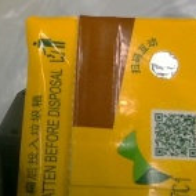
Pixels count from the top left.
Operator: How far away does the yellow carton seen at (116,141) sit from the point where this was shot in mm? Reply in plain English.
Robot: Estimated at 71 mm.
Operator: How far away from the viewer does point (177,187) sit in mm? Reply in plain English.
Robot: The camera is 70 mm from point (177,187).
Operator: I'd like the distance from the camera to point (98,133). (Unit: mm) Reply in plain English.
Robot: 72 mm.
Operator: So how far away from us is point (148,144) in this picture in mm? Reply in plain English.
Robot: Point (148,144) sits about 71 mm away.
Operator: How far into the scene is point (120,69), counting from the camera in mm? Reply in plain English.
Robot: Looks like 75 mm.
